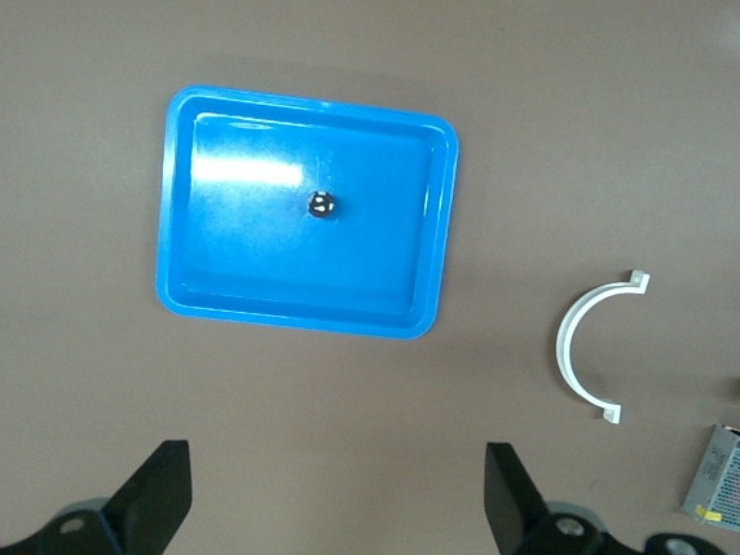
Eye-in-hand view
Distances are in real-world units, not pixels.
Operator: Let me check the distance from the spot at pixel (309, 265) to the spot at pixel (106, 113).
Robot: 29.6 cm
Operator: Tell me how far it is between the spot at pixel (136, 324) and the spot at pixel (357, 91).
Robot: 39.1 cm
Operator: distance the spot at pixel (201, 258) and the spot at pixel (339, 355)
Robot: 20.8 cm
